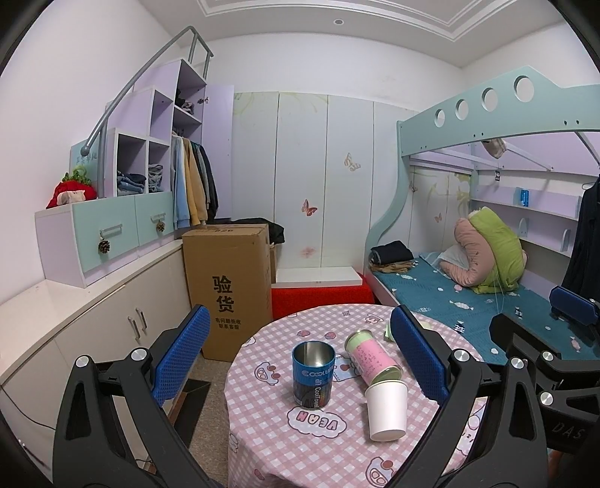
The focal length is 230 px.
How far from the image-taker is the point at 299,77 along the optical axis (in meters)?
1.588

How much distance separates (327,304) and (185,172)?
1.291 metres

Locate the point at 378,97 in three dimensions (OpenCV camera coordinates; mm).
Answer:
(690, -1268, 1657)

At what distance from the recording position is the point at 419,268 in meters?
1.719

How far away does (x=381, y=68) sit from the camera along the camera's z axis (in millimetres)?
1588

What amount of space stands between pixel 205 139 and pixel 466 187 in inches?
96.03

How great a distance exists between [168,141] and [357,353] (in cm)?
139.2

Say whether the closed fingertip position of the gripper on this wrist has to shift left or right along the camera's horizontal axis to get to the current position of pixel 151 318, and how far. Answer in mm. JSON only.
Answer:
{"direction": "left", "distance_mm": 642}

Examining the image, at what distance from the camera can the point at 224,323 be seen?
4.031 ft

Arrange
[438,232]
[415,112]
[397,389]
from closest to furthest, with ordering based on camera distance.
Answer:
1. [397,389]
2. [415,112]
3. [438,232]

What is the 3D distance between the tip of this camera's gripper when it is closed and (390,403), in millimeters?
276

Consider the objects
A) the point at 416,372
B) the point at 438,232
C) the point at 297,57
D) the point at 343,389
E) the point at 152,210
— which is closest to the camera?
the point at 416,372

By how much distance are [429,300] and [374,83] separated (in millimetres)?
1819

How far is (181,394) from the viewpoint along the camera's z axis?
3.055ft

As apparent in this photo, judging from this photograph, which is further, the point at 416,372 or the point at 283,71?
the point at 283,71

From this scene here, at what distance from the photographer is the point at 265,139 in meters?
1.690

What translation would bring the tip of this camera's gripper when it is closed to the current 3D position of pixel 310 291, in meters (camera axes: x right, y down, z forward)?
(0.073, 0.314, 1.454)

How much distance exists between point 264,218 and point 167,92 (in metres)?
1.215

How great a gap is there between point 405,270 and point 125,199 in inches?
72.97

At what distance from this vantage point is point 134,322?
0.650 metres

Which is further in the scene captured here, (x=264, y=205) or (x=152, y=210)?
(x=264, y=205)

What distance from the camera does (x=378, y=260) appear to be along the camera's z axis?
1.660 m

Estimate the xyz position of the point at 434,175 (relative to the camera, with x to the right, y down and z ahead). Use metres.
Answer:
(1.230, -0.604, 1.794)

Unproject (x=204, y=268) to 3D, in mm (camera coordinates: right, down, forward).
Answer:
(-507, 146, 1147)

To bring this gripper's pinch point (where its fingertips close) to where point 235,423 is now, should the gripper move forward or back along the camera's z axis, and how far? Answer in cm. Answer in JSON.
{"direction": "forward", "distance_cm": 14.5}

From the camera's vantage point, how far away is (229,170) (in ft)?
5.449

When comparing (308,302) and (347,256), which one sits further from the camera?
(347,256)
